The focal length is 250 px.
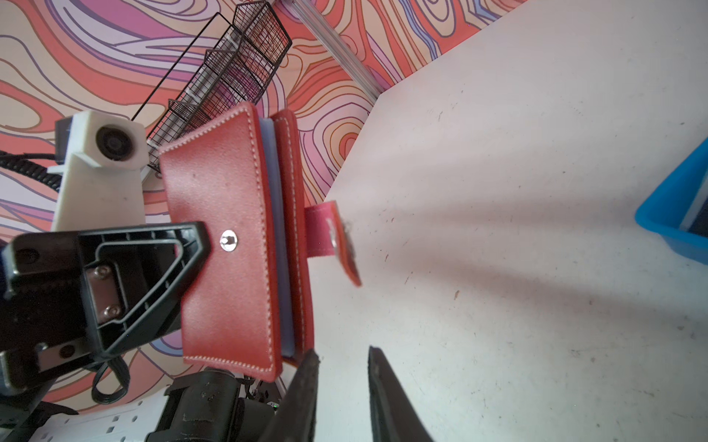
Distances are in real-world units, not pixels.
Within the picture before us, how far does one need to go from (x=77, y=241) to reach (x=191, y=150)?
84mm

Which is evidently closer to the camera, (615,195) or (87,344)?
(87,344)

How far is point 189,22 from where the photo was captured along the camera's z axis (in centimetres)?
54.7

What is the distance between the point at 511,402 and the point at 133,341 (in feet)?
0.809

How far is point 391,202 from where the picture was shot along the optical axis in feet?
1.386

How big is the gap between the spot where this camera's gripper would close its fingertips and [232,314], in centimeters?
5.0

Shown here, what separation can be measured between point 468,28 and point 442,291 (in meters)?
0.551

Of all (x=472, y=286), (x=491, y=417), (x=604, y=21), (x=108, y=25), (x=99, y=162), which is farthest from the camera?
(x=108, y=25)

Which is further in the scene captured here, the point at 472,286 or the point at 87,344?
the point at 472,286

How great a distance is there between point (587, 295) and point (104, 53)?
0.788 metres

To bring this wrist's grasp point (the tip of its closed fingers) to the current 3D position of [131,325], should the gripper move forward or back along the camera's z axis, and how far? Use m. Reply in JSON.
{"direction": "forward", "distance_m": 0.035}

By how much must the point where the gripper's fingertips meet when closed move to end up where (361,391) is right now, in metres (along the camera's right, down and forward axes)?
(0.025, 0.133, 0.187)

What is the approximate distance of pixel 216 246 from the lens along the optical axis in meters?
0.115

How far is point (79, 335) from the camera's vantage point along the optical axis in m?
0.135

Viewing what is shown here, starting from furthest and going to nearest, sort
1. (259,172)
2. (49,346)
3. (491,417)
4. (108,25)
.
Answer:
1. (108,25)
2. (491,417)
3. (49,346)
4. (259,172)

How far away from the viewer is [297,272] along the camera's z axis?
0.334 ft

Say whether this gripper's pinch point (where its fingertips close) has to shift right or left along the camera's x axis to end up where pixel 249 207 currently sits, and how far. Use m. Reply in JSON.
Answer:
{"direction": "left", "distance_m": 0.037}

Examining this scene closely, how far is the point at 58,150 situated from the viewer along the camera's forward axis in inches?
6.06

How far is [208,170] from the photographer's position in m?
0.115

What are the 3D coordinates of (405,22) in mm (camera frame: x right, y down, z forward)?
(156, -438, 588)

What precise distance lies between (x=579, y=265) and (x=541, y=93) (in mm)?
215

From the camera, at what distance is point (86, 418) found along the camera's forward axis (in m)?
0.305

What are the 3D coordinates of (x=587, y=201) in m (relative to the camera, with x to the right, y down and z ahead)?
(0.207, -0.014, 0.206)

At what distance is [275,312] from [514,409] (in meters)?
0.193

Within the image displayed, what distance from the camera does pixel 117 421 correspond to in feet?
0.956

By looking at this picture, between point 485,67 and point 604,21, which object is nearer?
point 604,21

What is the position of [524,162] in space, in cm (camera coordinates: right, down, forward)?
(20.1, -5.7, 26.9)
